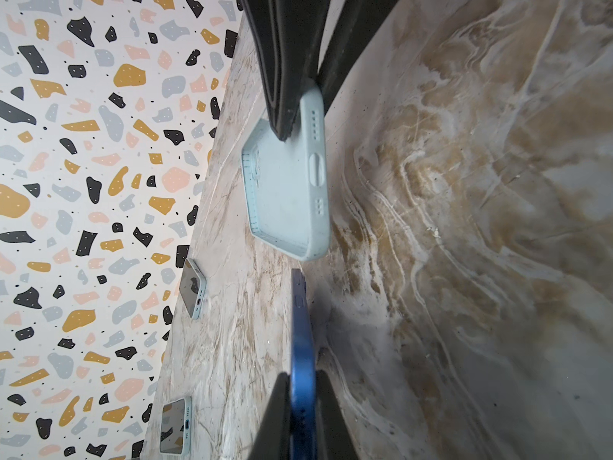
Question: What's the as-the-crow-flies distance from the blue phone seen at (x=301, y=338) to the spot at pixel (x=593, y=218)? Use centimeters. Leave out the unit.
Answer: 11.5

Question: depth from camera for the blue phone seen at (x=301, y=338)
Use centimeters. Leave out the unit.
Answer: 9.0

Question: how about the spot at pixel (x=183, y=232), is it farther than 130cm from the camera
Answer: no

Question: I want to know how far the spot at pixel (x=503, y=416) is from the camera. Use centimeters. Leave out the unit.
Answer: 10.5

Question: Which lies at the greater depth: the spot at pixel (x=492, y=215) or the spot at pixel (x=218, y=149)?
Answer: spot at pixel (x=218, y=149)

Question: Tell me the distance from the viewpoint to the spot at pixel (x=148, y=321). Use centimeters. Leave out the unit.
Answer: 62.2

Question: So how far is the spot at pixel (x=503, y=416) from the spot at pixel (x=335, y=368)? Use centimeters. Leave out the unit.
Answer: 9.9

